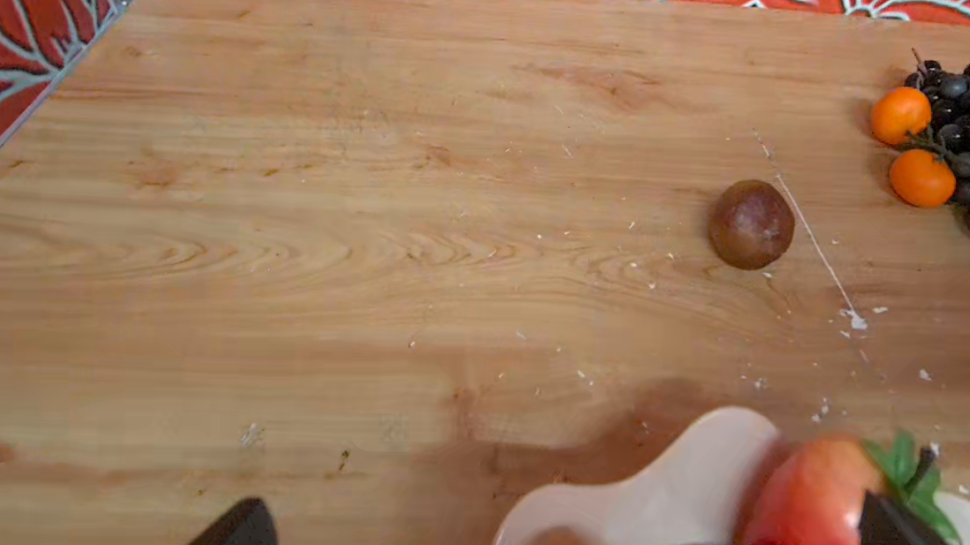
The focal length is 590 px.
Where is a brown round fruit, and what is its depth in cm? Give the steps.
Pixel: (751, 223)
Edge pixels: (718, 257), (782, 193)
Size in the image = sqrt((782 - 718)**2 + (257 - 193)**2) = 91 px
Physical size ~ 5.4 cm
Depth = focal length * physical size / size in the image = 590 * 5.4 / 91 = 35.0 cm
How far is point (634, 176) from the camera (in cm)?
44.1
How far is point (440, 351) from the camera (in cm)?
33.2
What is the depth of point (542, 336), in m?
0.345
